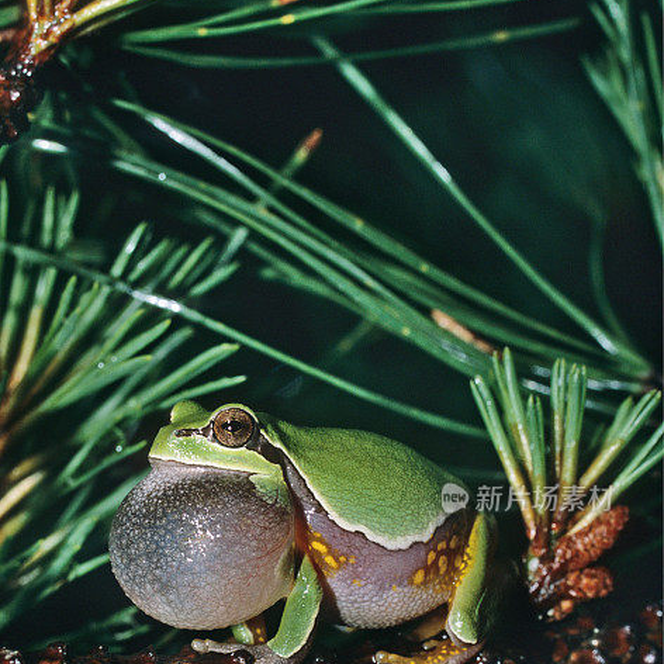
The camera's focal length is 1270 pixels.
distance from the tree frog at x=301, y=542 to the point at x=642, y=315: 0.048m
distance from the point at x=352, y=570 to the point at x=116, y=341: 0.031m
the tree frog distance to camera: 0.120m
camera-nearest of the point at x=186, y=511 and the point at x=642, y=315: The point at x=186, y=511
